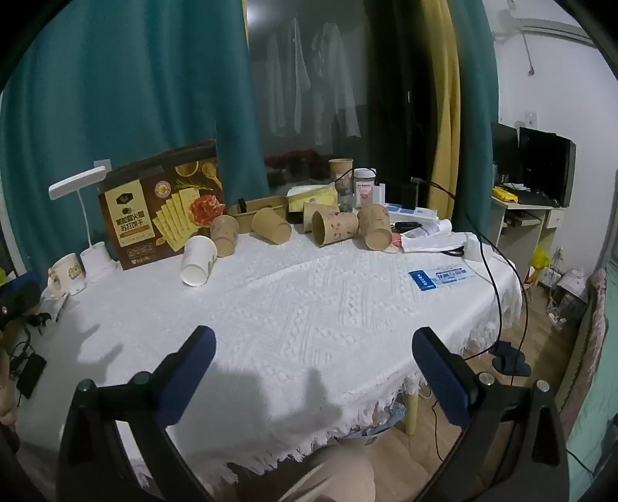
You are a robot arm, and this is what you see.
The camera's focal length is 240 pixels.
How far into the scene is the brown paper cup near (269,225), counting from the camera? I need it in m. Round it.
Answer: From the lens, the brown paper cup near (269,225) is about 0.53 m away.
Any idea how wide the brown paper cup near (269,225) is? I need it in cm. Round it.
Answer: The real width of the brown paper cup near (269,225) is roughly 6 cm.
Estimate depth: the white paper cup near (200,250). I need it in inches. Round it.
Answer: From the lens, the white paper cup near (200,250) is about 17 in away.
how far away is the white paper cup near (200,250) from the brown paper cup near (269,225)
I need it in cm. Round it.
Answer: The brown paper cup near (269,225) and the white paper cup near (200,250) sit about 17 cm from each other.
